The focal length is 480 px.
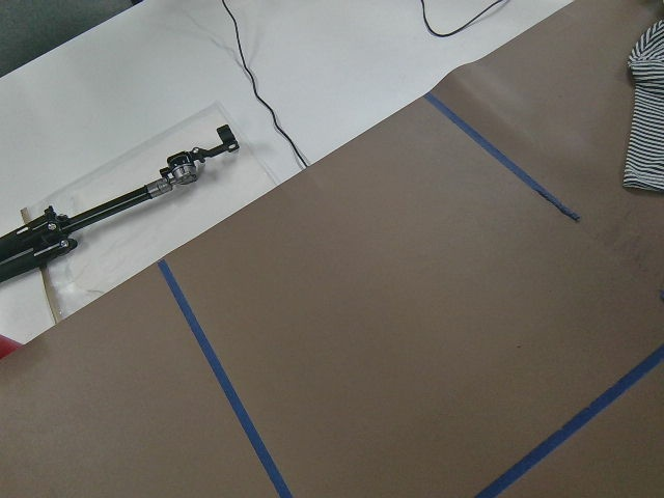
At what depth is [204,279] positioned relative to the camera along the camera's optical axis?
0.561 meters

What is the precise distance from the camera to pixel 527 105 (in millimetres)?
607

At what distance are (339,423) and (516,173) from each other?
344 millimetres

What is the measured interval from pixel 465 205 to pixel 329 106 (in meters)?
0.350

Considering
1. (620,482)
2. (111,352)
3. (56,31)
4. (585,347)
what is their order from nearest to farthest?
(620,482) → (585,347) → (111,352) → (56,31)

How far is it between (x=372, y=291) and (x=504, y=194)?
190 millimetres

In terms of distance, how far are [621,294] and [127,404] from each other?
1.695 ft

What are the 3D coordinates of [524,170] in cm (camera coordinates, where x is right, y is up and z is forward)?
(22.4, 9.5, 56.3)

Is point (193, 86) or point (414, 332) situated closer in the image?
point (414, 332)

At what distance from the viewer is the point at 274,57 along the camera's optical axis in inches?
34.60

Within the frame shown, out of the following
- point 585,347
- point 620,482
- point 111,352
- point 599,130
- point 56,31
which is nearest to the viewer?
point 620,482

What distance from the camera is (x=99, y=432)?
0.496m

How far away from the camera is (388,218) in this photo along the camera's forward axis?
563mm

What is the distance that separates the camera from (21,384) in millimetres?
534

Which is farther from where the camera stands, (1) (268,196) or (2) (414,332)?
(1) (268,196)

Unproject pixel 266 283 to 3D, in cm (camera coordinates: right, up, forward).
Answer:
(-7.5, -3.6, 54.7)

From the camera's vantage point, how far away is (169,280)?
567 millimetres

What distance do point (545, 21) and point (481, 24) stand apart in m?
0.189

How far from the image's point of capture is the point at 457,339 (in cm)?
48.4

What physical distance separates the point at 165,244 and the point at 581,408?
1.884 feet

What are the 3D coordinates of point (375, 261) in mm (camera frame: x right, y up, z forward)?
(47, -11, 539)

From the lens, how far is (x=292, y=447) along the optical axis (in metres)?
0.460

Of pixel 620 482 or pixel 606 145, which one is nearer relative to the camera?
pixel 620 482
